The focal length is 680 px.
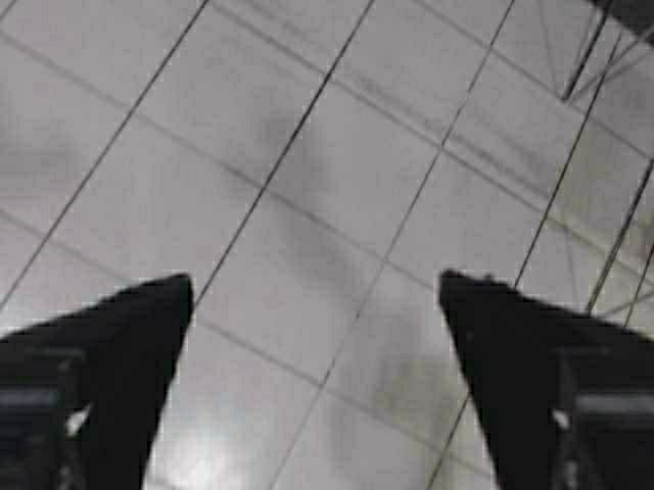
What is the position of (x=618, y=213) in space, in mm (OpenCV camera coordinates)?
(644, -114, 1483)

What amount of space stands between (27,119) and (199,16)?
374 mm

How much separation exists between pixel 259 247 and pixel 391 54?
0.493m

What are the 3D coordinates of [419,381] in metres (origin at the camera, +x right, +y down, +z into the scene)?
(0.182, 0.225, 1.314)

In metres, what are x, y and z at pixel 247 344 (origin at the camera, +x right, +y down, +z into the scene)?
(-0.141, 0.144, 1.235)

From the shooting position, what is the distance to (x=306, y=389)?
1.252 m

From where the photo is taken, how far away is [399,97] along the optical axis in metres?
1.382

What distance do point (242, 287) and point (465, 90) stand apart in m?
0.632

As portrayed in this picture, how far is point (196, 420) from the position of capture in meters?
1.192

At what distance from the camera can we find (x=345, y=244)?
1315mm

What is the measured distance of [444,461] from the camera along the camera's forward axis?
4.272ft

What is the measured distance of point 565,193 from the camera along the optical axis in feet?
4.780

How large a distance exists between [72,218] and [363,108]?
1.955 feet

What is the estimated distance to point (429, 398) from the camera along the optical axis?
4.314 feet

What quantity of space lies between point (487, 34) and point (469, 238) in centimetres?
45.2

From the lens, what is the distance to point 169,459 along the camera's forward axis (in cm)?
117.1

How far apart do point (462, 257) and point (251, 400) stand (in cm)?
51.1

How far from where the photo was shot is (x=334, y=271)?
1.301 metres
